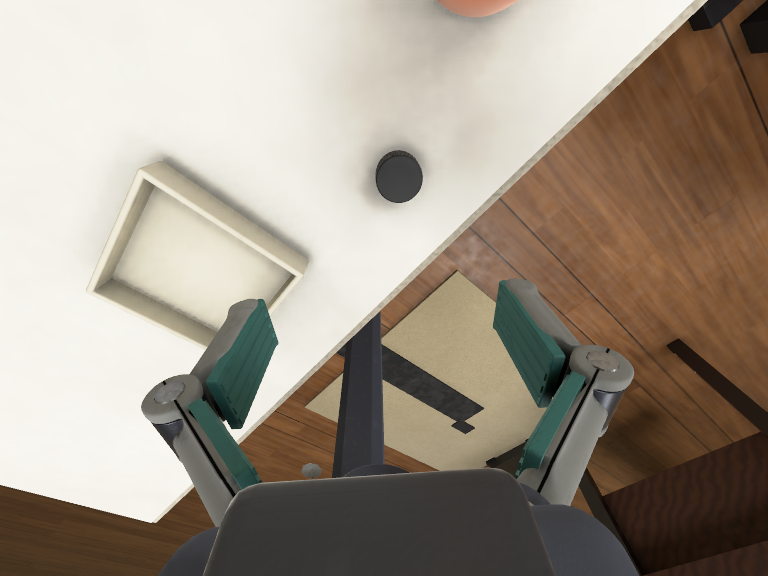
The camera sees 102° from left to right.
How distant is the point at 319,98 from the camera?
200 mm

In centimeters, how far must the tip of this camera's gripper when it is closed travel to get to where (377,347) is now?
67.5

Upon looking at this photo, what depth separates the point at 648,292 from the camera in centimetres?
134.8

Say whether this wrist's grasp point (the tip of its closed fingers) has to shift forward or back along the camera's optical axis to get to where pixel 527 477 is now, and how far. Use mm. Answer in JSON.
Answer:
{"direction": "back", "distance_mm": 65}

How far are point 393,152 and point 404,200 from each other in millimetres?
32

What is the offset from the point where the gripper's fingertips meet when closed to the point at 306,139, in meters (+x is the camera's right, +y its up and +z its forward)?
(-0.052, 0.111, 0.076)

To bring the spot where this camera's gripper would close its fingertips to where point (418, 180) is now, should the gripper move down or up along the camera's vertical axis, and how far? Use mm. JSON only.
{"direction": "up", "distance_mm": 83}

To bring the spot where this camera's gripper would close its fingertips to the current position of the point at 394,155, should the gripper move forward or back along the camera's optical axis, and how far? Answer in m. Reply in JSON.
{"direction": "forward", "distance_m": 0.067}

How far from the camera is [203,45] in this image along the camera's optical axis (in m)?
0.18

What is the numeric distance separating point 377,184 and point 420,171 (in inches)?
1.17

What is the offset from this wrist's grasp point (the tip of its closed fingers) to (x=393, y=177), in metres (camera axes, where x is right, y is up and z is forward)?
(0.007, 0.084, 0.074)

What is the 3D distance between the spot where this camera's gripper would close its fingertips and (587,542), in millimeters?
100

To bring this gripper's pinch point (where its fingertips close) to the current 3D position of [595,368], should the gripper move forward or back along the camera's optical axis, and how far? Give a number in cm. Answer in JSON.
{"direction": "back", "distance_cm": 5.0}

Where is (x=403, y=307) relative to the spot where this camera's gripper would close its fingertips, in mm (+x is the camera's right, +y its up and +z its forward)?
(85, -74, 1223)

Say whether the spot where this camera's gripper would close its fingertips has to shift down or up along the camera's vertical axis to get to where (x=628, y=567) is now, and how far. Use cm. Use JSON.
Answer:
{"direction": "down", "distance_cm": 2.8}

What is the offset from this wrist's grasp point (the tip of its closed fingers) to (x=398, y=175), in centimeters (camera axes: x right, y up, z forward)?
(1.0, 8.5, 7.3)

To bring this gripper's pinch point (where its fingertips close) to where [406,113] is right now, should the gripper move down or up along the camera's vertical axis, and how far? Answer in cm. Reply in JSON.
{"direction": "up", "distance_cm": 12.4}

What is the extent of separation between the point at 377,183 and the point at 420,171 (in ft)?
0.10

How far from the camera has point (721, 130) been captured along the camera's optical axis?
3.303ft

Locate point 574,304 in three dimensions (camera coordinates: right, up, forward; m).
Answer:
(0.833, -0.072, 1.373)
